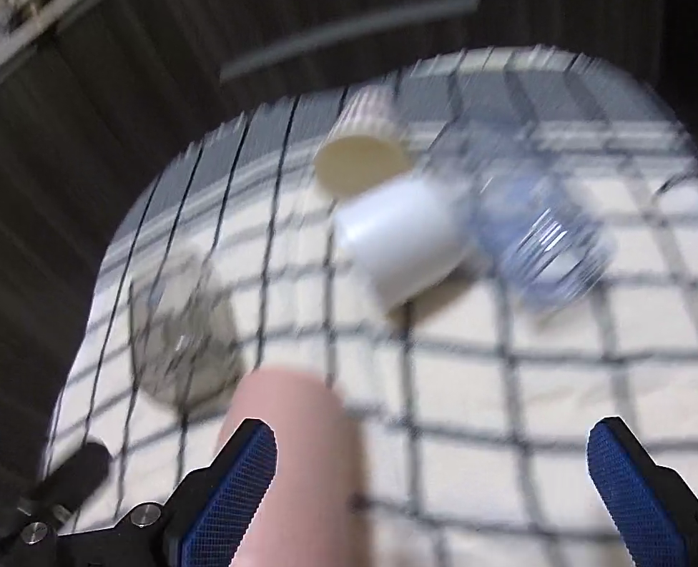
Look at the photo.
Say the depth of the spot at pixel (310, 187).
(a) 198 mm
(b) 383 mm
(b) 383 mm
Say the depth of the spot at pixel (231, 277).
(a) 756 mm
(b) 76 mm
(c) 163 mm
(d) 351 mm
(d) 351 mm
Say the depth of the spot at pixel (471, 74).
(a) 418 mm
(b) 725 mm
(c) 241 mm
(a) 418 mm
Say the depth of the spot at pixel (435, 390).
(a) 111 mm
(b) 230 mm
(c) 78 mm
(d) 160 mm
(b) 230 mm
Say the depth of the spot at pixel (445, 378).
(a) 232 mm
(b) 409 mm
(a) 232 mm
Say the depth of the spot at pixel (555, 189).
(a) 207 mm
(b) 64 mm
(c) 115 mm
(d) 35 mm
(a) 207 mm
